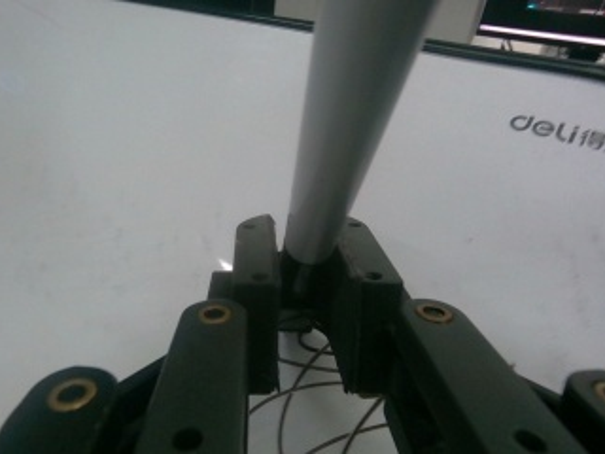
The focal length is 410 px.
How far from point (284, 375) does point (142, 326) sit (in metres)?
0.05

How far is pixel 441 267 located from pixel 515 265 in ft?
0.06

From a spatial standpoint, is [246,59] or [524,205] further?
[246,59]

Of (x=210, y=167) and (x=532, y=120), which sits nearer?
(x=532, y=120)

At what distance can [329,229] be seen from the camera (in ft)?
0.25

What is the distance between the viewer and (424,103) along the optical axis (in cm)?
13.8

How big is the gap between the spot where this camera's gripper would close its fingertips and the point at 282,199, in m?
0.02

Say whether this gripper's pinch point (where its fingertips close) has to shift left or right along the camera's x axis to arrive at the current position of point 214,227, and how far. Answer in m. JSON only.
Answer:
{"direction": "left", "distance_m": 0.028}

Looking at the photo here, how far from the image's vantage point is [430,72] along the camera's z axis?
5.61 inches

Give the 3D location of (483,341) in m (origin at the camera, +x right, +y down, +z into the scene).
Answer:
(0.028, 0.018, 0.066)

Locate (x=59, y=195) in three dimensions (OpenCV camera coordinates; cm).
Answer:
(-10.4, -1.3, 16.7)

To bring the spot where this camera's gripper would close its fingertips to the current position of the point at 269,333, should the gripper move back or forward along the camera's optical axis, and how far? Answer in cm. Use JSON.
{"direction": "back", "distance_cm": 3.6}

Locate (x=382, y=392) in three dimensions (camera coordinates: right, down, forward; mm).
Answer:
(15, 31, 79)

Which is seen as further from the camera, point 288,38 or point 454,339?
point 288,38

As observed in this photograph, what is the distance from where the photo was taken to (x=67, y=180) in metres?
0.17

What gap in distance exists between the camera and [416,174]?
0.13 m

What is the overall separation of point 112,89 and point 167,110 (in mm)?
41

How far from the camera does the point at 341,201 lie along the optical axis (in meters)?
0.07

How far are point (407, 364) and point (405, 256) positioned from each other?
0.171ft

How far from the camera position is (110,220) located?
15.3 cm

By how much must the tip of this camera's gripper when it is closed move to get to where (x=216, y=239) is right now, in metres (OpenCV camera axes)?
(-0.027, -0.002, 0.023)

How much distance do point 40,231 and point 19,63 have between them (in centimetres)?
12.9

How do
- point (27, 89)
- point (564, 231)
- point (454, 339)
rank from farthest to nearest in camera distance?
point (27, 89) > point (564, 231) > point (454, 339)

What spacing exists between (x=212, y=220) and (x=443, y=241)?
0.241 feet

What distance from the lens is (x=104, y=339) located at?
5.17 inches

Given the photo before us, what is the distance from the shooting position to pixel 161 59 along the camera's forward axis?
187 millimetres

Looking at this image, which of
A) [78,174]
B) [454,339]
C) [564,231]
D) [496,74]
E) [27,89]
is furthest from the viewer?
[27,89]
